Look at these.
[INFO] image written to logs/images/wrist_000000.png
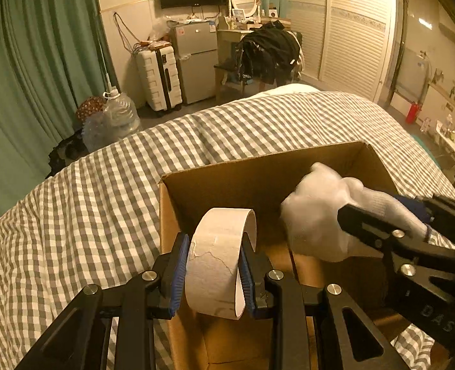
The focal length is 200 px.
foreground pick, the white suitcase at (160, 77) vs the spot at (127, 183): the spot at (127, 183)
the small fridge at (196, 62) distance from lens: 56 inches
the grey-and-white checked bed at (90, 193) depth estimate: 10 inches
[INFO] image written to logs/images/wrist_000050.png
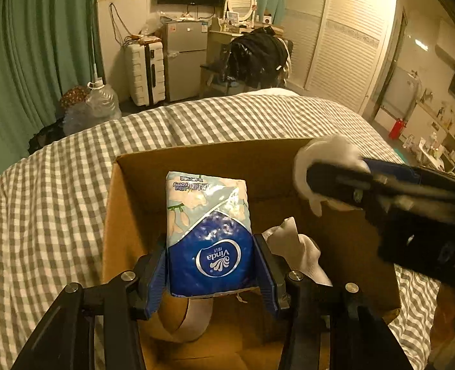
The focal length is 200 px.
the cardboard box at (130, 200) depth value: 6 inches
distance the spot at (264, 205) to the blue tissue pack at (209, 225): 6 inches
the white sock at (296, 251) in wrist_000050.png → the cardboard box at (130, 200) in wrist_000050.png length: 6 inches
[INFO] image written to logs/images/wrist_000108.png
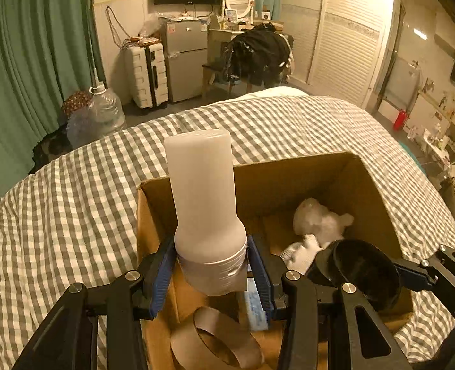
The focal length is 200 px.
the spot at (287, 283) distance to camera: 3 inches
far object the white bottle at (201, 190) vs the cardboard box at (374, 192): the cardboard box
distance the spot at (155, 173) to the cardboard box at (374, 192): 11 inches
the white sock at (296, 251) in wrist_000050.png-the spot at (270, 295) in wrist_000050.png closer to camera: the spot at (270, 295) in wrist_000050.png
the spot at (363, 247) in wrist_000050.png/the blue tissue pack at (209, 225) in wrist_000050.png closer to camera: the blue tissue pack at (209, 225) in wrist_000050.png
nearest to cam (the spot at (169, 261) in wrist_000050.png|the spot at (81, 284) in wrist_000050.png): the spot at (169, 261) in wrist_000050.png
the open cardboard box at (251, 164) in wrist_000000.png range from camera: 7 inches
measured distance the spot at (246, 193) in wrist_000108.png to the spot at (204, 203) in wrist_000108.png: 4 inches
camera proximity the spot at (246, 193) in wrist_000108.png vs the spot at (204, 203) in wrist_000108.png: the spot at (204, 203) in wrist_000108.png
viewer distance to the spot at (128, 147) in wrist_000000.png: 12 inches
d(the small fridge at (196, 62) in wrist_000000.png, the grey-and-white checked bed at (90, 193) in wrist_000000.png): 62 inches
